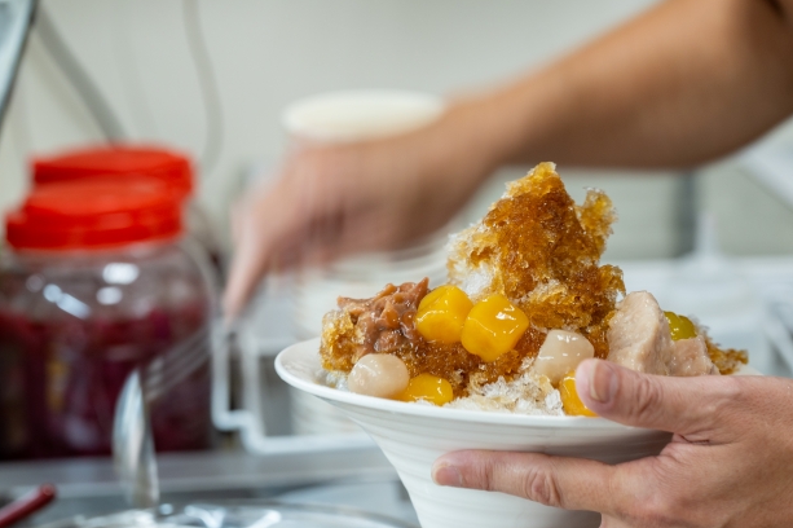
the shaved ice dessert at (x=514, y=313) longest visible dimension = 0.17 metres.
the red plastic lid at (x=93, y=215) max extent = 0.12 metres.
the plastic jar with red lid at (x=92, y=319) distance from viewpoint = 1.32 metres.
